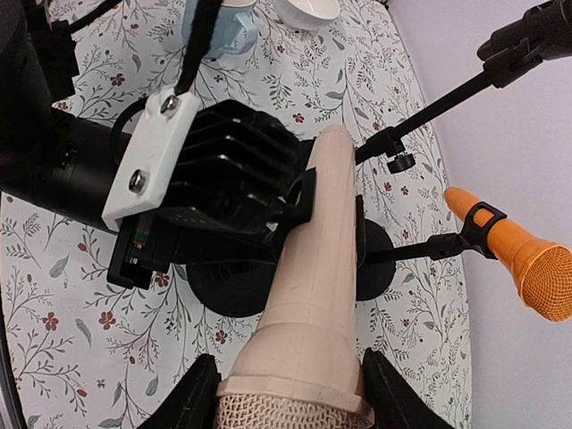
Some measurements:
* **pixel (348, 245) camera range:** 12.8 cm
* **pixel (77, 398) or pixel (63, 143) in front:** pixel (63, 143)
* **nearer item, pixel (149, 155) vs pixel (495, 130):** pixel (149, 155)
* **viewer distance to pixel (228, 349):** 30.4 cm
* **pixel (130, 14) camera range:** 33.4 cm
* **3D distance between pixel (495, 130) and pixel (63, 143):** 61.4 cm
